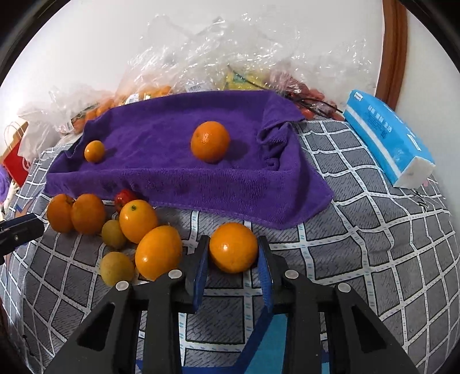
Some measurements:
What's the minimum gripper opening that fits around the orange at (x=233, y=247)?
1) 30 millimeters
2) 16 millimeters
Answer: 1)
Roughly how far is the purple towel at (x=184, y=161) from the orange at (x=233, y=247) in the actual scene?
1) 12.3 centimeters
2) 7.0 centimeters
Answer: 1)
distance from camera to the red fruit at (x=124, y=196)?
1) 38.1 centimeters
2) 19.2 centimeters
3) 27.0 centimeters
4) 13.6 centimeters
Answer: 4)
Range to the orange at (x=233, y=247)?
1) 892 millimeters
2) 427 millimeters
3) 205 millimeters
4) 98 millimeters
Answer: 4)
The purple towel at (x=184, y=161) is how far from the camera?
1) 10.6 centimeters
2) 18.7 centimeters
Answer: 2)
